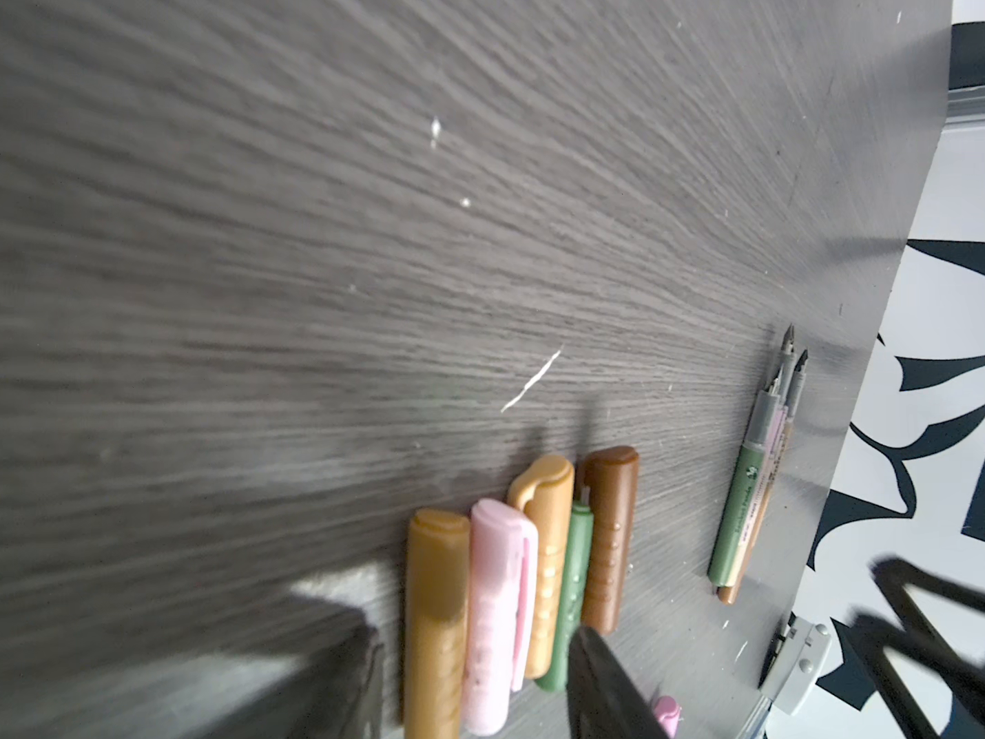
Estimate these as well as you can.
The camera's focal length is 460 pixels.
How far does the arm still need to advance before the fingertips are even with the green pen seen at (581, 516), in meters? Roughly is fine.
0.04 meters.
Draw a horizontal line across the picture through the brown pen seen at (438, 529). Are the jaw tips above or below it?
Below.
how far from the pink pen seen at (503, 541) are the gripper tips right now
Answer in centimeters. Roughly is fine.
2 centimeters.
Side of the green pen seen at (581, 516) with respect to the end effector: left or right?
Right.
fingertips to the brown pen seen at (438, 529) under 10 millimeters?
No.
